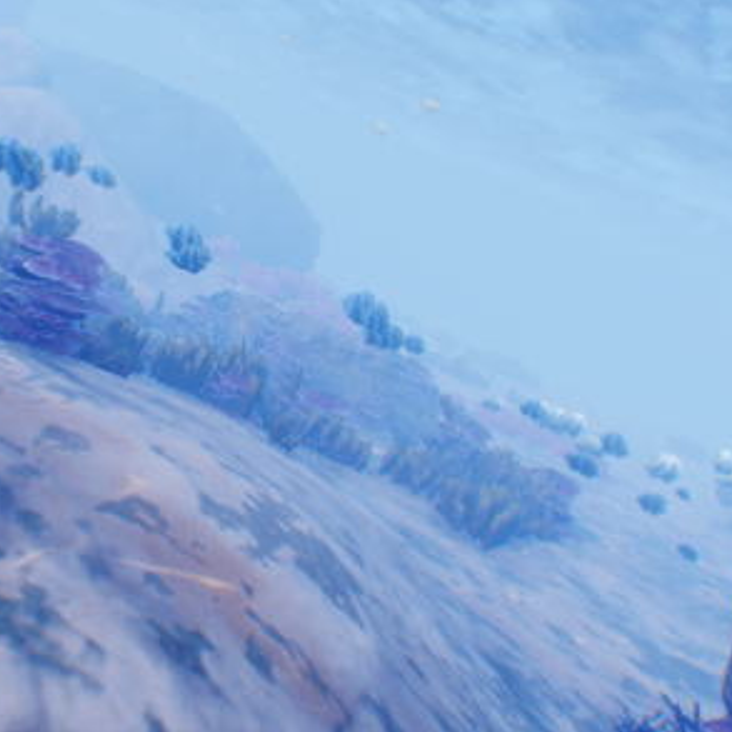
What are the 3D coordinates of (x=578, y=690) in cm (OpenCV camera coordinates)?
(208, 328, 922)

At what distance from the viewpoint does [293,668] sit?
4.11 metres

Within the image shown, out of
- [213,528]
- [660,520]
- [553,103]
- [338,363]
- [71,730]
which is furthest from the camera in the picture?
[553,103]

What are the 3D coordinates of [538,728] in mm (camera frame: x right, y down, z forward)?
(1354, 2989, 7481)

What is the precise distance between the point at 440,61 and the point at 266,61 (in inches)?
827

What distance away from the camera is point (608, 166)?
154 feet

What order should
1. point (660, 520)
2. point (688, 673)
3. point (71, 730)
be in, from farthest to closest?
point (660, 520) → point (688, 673) → point (71, 730)

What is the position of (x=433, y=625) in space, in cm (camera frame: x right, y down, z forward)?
(50, 219, 742)

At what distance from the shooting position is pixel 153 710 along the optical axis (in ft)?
10.5

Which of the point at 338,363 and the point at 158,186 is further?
the point at 158,186

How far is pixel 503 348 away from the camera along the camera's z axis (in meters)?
65.3

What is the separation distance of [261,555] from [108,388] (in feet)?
9.20

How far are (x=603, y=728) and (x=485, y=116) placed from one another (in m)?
41.2

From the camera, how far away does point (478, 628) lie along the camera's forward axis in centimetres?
896

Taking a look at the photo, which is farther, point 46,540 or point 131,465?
point 131,465

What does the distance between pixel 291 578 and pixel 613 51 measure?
89.5ft

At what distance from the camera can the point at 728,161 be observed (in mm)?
36817

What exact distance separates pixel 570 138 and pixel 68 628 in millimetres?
43999

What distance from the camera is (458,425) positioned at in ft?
53.3

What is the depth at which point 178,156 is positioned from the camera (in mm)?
30958

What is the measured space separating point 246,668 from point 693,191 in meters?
46.5

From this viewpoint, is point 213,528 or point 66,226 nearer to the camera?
point 213,528

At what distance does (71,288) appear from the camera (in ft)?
27.4
